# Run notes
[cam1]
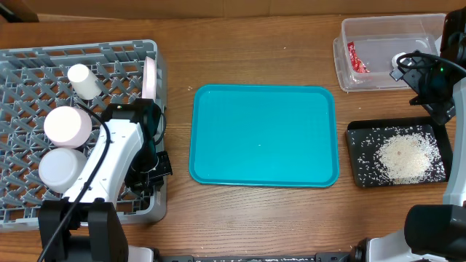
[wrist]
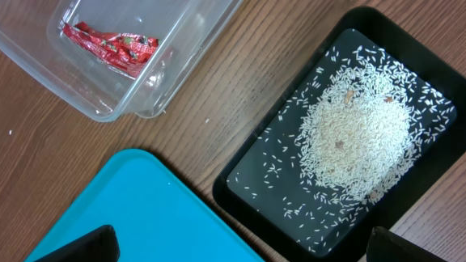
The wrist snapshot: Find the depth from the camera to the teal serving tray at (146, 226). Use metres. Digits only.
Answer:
0.373
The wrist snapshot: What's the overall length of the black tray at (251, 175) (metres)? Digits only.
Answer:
0.287
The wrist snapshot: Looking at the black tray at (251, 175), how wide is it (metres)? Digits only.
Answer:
0.199
